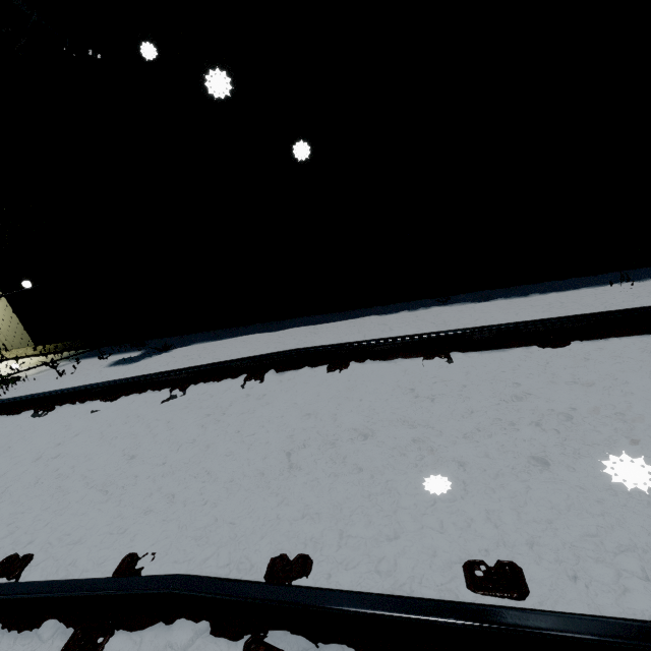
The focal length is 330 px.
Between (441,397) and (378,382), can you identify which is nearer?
(441,397)

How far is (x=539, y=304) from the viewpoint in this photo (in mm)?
3367

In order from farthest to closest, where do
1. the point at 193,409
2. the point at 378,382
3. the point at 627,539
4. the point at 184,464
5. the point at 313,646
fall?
1. the point at 193,409
2. the point at 378,382
3. the point at 184,464
4. the point at 627,539
5. the point at 313,646

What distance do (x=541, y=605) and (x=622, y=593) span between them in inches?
10.8

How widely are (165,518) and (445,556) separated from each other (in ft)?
4.98

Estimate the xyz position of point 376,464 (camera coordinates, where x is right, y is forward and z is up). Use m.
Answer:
(0.30, 1.93, -0.82)

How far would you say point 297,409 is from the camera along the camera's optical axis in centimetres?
261

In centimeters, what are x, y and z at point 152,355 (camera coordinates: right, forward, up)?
(-262, 491, -45)

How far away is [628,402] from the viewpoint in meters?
1.90

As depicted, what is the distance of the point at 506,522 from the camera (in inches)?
56.5

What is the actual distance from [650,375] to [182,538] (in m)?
2.98

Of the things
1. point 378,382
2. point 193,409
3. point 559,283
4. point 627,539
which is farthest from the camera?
point 559,283

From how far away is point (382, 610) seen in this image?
110cm

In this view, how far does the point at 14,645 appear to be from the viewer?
143cm

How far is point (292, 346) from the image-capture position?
3.78 meters

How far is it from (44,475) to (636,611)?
3.60 metres

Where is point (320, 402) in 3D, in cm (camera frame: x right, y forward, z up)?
(-4, 264, -62)

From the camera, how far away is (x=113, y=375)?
13.8ft

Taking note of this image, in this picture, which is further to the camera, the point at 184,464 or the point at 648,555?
the point at 184,464

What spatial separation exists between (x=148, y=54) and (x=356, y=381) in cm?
317

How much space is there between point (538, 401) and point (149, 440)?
293cm

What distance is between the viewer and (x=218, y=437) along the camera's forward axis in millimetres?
2512

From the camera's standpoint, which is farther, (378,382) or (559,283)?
(559,283)
